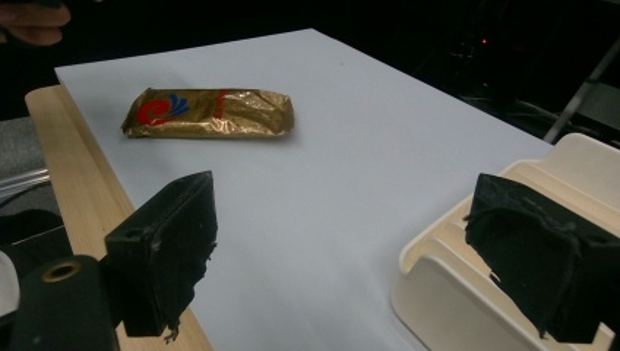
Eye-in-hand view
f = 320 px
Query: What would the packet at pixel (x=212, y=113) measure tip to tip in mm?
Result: Roughly 197 mm at its longest.
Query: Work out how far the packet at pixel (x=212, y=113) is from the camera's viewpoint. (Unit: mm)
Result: Somewhere near 376 mm.
